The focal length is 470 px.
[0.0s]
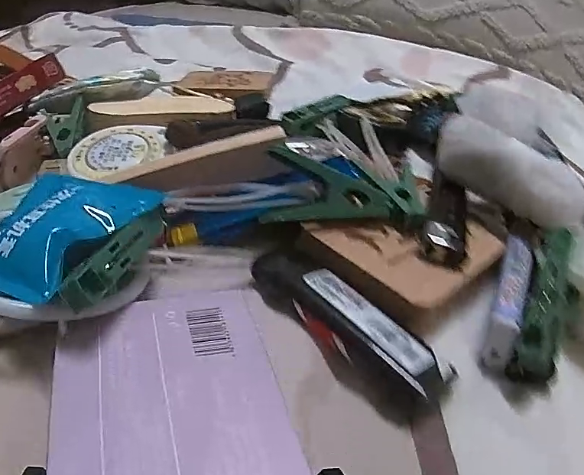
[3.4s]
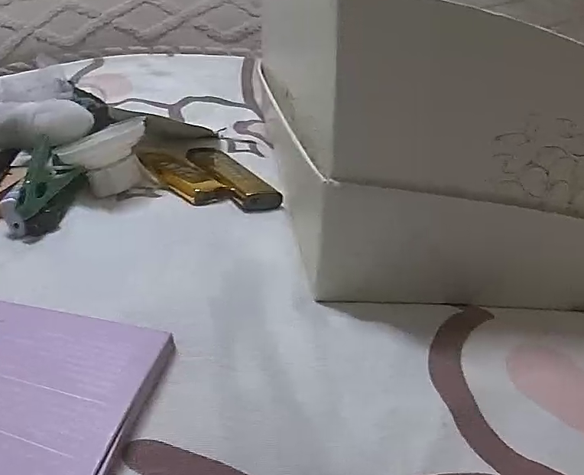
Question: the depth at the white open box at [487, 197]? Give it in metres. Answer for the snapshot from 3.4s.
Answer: Close to 0.171m.

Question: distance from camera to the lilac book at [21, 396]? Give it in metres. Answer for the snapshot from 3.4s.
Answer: It's roughly 0.111m from the lens.

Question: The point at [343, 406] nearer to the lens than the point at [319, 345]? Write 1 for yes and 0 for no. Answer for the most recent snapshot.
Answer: 1

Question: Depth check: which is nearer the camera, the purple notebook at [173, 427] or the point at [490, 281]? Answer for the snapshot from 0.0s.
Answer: The purple notebook at [173, 427], by the look of it.

